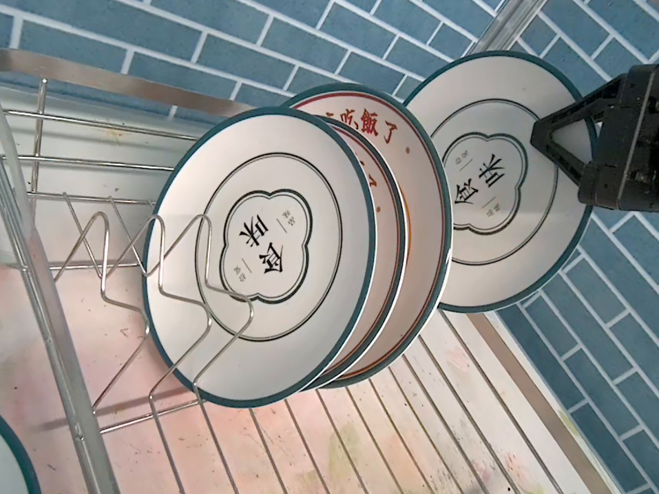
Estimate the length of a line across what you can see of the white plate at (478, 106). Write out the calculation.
Actual span ≈ 16.6 cm
Edges: (484, 53), (526, 296)
Span in the image = √((526 - 484)² + (296 - 53)²) = 247 px
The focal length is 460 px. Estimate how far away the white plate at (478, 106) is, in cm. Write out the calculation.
Depth = focal length · actual span / span in the image = 460 · 16.6 / 247 = 30.9 cm
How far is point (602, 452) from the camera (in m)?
0.669
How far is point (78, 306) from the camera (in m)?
0.318
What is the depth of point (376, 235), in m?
0.265
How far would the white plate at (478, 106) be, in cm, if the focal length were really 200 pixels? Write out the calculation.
Depth = focal length · actual span / span in the image = 200 · 16.6 / 247 = 13.4 cm
